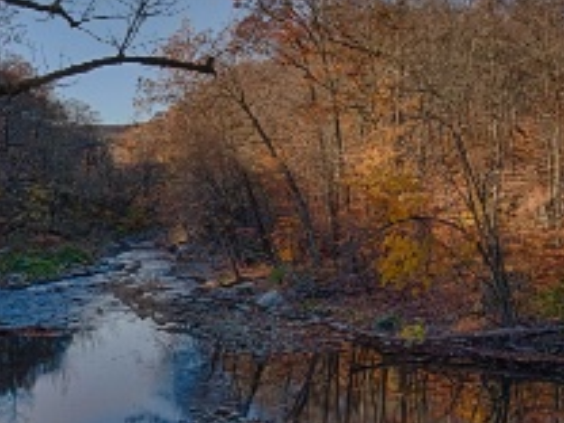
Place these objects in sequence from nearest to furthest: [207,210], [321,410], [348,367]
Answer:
[321,410]
[348,367]
[207,210]

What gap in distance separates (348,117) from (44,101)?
13.1 metres

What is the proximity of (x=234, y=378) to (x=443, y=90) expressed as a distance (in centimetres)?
768

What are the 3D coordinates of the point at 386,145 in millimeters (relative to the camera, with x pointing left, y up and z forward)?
(-2792, 1710, 25683)

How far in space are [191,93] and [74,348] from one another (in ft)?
31.7

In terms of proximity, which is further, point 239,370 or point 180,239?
point 180,239

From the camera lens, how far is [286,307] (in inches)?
934

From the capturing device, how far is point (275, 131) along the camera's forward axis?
26.8m

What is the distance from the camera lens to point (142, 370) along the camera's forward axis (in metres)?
18.7

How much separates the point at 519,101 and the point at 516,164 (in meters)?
2.89

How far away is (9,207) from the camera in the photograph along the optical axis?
33781mm

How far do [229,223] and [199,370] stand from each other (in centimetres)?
1186

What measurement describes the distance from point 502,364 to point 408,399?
2850 mm

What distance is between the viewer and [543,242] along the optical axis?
2356 centimetres

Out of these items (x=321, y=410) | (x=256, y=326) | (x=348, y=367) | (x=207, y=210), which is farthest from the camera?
(x=207, y=210)

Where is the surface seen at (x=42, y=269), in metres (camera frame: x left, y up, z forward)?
(6.99, -1.80, 31.10)

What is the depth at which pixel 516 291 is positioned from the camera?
20817 mm

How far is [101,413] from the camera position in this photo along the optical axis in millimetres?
15658

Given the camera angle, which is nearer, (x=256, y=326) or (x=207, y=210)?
(x=256, y=326)

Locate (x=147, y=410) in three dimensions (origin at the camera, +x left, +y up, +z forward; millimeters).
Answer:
(2009, -3117, 15777)

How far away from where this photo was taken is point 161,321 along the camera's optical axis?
23487mm

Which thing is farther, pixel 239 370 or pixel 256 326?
pixel 256 326

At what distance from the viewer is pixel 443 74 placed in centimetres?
2133
